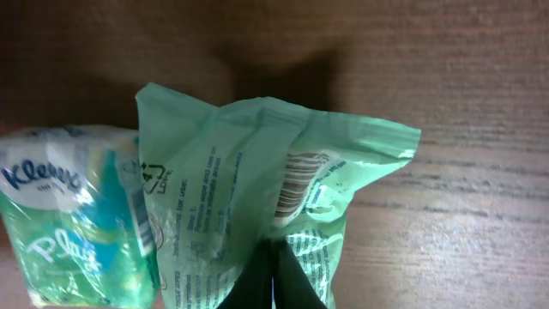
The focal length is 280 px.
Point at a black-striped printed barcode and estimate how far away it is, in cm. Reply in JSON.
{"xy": [304, 163], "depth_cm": 8.0}
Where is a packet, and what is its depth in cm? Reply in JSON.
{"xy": [258, 164], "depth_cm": 8.0}
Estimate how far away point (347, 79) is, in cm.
9.9
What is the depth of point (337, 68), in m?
0.098
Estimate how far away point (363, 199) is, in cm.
11.4
